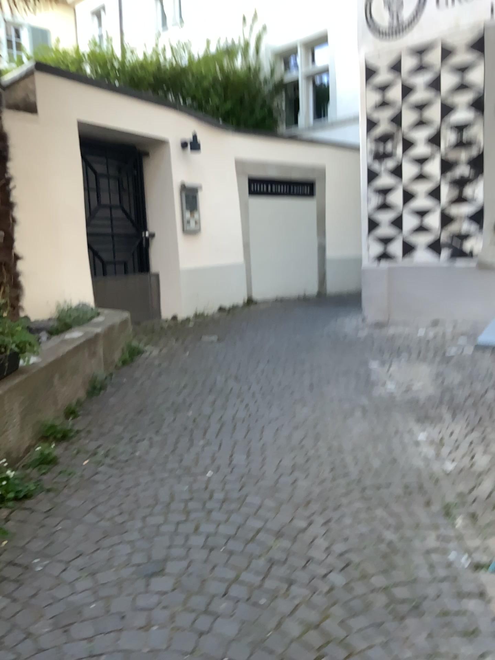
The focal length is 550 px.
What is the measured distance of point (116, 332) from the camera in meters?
4.70

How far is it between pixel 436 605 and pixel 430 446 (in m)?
1.31

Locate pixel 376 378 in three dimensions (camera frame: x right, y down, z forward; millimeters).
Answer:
(1018, 440, 4332)

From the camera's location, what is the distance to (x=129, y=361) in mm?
4910

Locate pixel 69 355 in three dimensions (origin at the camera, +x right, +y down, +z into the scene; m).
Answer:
(-1.14, 0.21, 3.58)

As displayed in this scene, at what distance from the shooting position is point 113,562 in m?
2.05

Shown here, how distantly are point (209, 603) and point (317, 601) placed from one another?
363mm

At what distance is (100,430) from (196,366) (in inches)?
59.0

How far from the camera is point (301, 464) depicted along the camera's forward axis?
9.45 feet

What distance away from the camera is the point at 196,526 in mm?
2291

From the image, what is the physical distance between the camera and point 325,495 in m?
2.56

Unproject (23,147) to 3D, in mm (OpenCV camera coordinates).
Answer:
(-1782, -1404, 4418)

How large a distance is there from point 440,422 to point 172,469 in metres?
1.66

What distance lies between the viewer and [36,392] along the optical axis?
3059 mm

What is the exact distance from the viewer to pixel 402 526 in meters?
2.31

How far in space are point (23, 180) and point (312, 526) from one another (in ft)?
11.8

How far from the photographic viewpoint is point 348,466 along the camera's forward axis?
9.37ft

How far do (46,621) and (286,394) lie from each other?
246 cm

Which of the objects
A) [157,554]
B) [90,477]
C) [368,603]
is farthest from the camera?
[90,477]

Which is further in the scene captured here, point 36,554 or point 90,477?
point 90,477

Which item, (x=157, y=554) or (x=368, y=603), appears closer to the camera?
(x=368, y=603)

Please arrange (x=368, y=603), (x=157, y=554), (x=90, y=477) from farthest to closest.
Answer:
(x=90, y=477) > (x=157, y=554) > (x=368, y=603)
